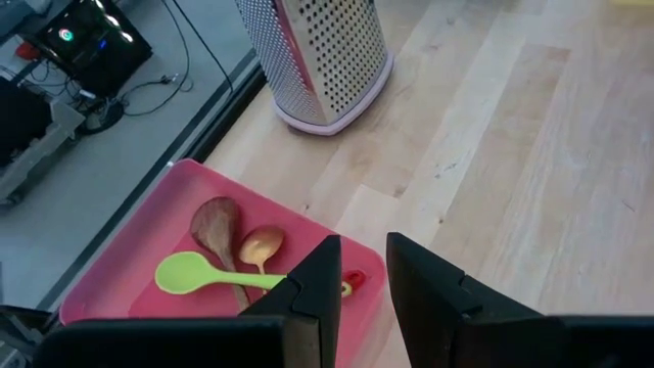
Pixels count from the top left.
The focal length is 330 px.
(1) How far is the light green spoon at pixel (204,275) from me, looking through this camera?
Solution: about 33.6 centimeters
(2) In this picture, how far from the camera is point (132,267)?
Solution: about 37.4 centimeters
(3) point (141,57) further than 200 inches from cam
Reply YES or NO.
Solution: NO
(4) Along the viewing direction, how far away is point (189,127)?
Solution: about 188.7 centimeters
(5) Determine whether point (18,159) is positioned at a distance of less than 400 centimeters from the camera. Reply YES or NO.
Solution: YES
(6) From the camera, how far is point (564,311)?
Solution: about 26.5 centimeters
